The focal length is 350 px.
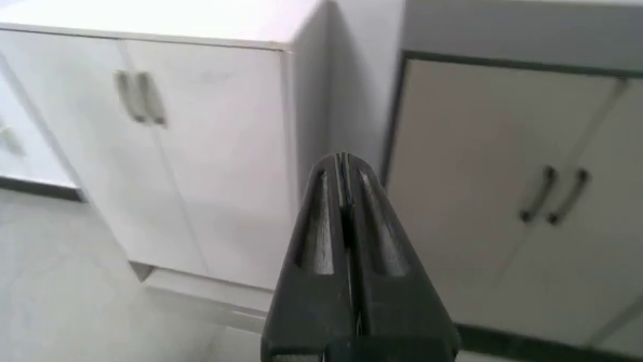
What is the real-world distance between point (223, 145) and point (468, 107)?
47.1cm

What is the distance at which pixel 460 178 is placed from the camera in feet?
2.316

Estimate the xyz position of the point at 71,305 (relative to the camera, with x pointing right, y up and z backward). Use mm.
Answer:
(-754, -375, -1044)

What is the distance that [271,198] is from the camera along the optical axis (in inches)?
33.13

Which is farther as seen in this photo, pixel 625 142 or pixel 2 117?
pixel 2 117

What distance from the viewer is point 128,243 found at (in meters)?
1.184

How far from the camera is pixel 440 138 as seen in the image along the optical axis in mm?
634

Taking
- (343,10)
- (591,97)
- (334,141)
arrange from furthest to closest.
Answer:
(334,141), (343,10), (591,97)

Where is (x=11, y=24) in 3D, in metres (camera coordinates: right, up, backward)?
(-0.525, 0.266, -0.590)

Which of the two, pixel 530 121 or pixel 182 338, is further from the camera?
pixel 182 338

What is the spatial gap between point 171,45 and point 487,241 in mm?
790

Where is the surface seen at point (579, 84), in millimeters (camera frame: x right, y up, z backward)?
(385, 143, -532)

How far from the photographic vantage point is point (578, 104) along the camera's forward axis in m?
0.556

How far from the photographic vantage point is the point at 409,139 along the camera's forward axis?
641 millimetres

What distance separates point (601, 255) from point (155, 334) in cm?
118.4

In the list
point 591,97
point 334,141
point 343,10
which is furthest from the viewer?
point 334,141

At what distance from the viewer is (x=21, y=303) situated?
1.042 m

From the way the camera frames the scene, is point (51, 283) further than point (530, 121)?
Yes

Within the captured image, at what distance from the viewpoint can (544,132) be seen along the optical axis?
0.601 metres

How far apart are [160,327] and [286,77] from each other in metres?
0.852

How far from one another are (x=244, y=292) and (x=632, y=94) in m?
1.017

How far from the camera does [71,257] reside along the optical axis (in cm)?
112.5

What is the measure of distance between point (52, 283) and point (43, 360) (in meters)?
0.235
